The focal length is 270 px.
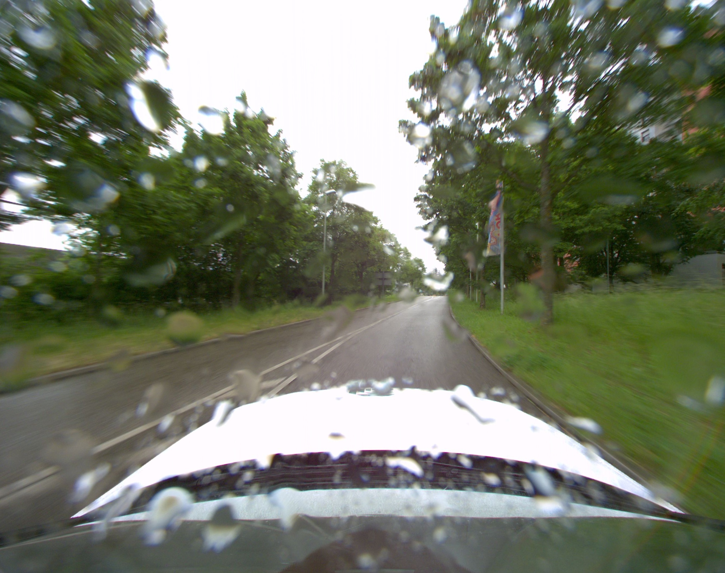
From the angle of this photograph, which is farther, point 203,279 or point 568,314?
point 203,279

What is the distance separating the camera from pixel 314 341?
7.77 metres

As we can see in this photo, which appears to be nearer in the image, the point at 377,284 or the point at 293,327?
the point at 293,327

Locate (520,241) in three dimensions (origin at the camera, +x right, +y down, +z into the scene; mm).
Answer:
(8214, -2312, 14605)

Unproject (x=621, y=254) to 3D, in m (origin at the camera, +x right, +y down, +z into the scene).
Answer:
(26.19, -3.08, 28.02)

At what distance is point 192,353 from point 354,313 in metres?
12.3

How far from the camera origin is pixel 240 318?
11712 millimetres

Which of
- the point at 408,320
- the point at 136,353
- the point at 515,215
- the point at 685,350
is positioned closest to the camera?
the point at 685,350

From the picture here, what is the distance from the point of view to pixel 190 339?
7707 millimetres

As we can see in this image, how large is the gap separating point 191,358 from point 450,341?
21.3 feet

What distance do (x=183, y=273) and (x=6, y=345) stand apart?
11065 mm

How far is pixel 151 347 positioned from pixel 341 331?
214 inches

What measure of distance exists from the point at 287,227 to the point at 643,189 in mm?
12536

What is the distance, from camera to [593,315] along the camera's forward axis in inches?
262

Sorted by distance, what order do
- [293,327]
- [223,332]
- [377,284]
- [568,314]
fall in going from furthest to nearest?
[377,284]
[293,327]
[223,332]
[568,314]

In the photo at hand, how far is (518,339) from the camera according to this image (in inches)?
258

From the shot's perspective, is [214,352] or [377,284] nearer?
[214,352]

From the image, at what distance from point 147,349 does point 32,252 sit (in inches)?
1230

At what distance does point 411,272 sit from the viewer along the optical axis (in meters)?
65.1

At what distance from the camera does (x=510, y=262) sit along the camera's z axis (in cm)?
2447

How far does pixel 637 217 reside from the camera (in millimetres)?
21150

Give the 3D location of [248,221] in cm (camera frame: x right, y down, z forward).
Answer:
(-492, -260, 1120)

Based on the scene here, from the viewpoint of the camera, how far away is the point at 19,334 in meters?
6.97
